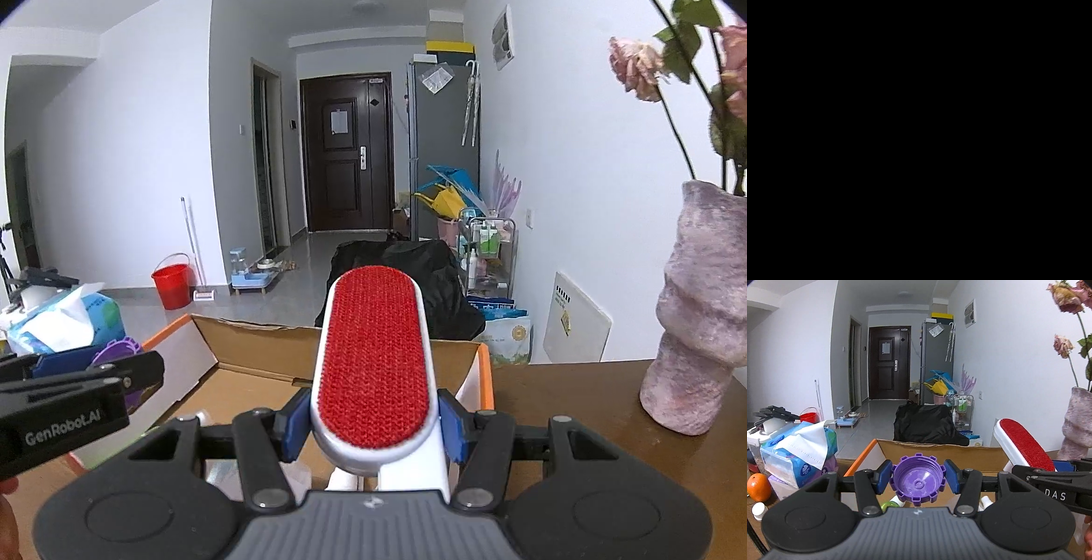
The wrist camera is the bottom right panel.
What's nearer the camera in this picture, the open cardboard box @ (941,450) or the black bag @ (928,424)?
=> The open cardboard box
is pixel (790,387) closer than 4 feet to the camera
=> No
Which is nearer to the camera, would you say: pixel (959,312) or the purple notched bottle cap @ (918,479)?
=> The purple notched bottle cap @ (918,479)
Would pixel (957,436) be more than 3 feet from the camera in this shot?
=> Yes
